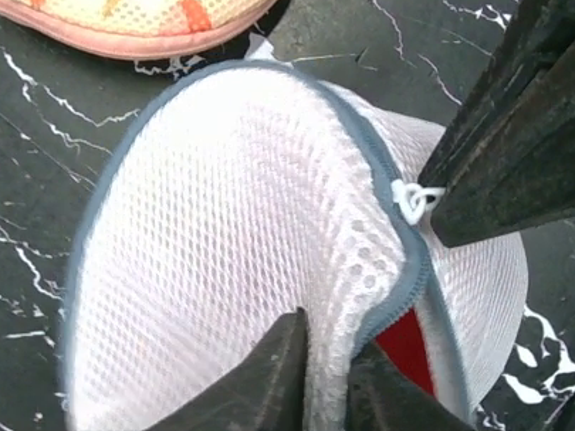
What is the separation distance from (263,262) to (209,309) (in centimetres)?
2.3

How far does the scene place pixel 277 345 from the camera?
0.392ft

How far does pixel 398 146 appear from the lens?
14.7cm

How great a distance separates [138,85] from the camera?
0.977ft

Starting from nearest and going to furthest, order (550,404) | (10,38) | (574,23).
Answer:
(574,23) < (10,38) < (550,404)

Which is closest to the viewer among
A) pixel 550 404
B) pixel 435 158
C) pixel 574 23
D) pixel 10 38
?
pixel 574 23

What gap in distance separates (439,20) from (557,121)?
21.7 cm

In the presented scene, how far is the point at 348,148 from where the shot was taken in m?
0.138

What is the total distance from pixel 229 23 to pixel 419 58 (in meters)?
0.099

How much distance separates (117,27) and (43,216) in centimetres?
10.1

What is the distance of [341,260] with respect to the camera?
0.122 m

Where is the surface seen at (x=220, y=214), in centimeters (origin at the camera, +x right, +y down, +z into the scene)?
(-1.7, 0.0, 16.4)

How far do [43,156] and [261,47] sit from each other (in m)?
0.115

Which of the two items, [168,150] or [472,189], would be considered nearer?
[472,189]

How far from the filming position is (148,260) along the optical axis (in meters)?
0.180

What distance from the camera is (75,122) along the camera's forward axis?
0.297 metres

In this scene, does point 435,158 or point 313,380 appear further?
point 435,158

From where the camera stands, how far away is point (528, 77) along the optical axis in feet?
0.370

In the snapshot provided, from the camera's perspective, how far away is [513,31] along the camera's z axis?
0.114 m

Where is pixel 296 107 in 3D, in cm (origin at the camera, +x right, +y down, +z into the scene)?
(0.2, -2.6, 15.0)

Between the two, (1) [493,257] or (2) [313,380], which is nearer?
(2) [313,380]

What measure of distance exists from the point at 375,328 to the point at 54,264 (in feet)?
0.735

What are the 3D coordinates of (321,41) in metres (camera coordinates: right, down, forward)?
(0.017, -0.083, 0.301)
